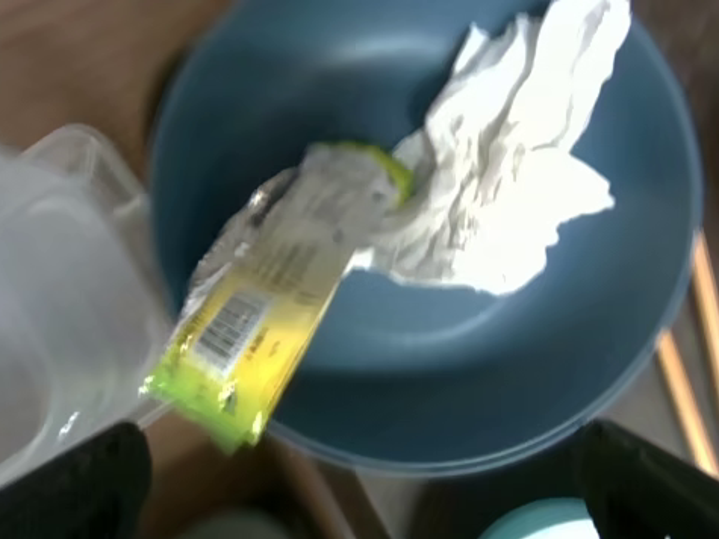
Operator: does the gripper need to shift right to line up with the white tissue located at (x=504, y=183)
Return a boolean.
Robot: True
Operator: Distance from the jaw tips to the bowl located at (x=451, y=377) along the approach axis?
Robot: Close to 106 millimetres.
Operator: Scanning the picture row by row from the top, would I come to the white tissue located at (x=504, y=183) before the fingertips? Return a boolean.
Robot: True.
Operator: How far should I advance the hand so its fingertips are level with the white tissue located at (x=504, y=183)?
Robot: Roughly 117 millimetres ahead of the tips.
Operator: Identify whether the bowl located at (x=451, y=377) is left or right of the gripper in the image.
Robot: Right!
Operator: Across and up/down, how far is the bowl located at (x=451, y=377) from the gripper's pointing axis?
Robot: The gripper should go 42 millimetres to the right and 66 millimetres down.
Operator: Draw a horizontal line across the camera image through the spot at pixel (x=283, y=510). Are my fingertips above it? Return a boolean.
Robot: True.
